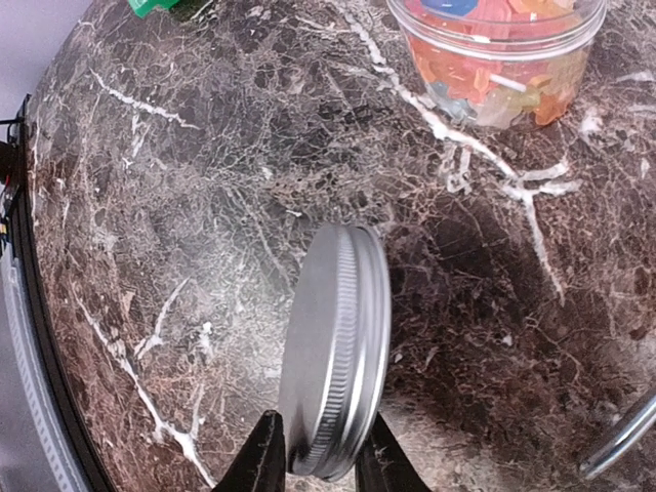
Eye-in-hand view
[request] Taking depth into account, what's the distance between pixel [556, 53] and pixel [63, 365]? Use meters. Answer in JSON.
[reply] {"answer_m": 0.394}
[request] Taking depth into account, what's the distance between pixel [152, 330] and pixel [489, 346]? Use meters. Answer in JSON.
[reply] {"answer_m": 0.188}
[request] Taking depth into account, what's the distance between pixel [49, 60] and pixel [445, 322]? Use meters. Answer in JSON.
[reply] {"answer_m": 0.807}
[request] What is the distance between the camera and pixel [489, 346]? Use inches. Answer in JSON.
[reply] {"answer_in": 4.8}
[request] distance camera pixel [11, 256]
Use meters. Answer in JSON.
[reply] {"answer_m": 0.353}
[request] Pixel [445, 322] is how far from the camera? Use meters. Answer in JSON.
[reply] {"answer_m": 0.131}
